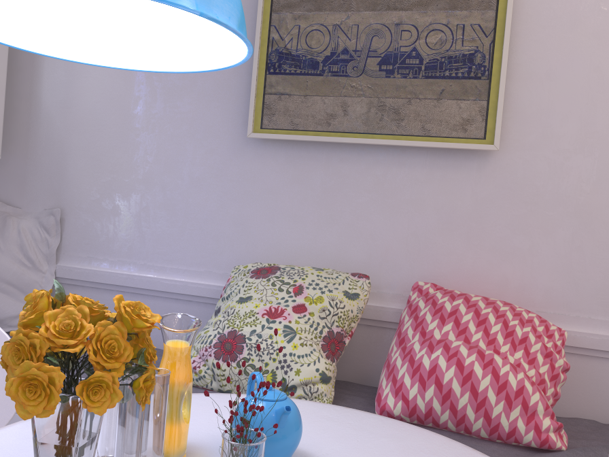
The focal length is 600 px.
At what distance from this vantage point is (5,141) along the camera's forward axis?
9.29 feet

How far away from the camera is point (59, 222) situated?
8.95ft

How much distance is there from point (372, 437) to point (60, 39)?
112 cm

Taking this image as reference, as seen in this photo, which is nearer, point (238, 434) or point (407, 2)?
point (238, 434)

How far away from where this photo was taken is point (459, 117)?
87.4 inches

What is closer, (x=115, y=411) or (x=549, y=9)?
(x=115, y=411)

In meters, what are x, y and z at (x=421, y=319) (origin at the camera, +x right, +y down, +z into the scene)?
(0.39, 0.31, 2.04)

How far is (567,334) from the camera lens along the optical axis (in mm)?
2032

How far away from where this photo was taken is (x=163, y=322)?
1.15 m

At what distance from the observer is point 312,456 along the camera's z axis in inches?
47.8

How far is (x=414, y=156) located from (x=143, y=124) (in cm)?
119

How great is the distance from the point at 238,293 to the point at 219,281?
359mm

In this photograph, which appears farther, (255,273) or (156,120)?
(156,120)

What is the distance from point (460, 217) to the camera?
2284mm

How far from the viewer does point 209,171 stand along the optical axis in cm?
256

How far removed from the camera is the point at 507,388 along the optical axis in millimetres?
1783

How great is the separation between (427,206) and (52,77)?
1800 millimetres

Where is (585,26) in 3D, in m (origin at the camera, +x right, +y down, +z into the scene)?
(1.00, -0.72, 2.17)

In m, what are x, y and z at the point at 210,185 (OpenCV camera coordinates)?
(-0.40, -0.18, 2.55)

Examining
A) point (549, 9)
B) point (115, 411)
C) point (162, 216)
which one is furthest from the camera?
point (162, 216)

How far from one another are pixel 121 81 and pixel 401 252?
4.72 feet

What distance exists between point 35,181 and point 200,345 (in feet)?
4.29

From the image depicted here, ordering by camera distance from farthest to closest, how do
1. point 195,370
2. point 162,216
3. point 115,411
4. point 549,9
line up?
1. point 162,216
2. point 549,9
3. point 195,370
4. point 115,411
